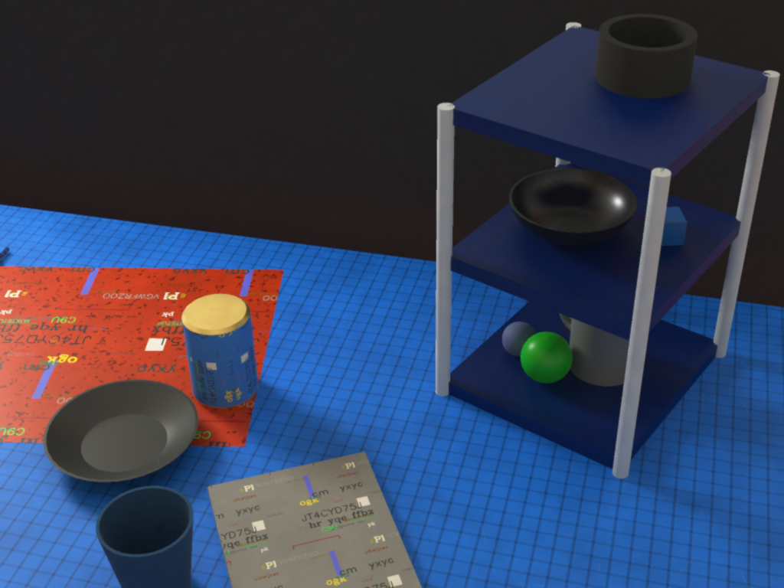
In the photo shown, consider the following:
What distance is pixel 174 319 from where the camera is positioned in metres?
1.408

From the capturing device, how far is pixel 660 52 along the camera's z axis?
106.6 cm

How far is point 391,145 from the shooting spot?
5.059 feet

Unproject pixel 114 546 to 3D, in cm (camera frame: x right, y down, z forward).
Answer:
(-25.3, 23.0, 103.9)

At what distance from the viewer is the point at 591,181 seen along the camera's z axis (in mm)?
1247

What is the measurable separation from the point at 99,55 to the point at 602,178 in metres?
0.748

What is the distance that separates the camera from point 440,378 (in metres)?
1.267

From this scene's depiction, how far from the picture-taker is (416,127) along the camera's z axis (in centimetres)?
151.6

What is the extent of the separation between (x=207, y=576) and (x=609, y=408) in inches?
18.20

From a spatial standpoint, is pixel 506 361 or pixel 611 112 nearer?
pixel 611 112

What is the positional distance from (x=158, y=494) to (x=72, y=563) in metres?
0.124

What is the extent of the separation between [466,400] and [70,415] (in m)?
0.433

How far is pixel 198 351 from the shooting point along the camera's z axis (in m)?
1.223

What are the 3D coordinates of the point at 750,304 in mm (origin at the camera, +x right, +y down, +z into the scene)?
(445, 13, 1416)

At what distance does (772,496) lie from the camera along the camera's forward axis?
1.146 m

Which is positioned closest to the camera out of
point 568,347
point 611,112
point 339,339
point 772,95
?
point 611,112

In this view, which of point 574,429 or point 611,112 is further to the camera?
point 574,429
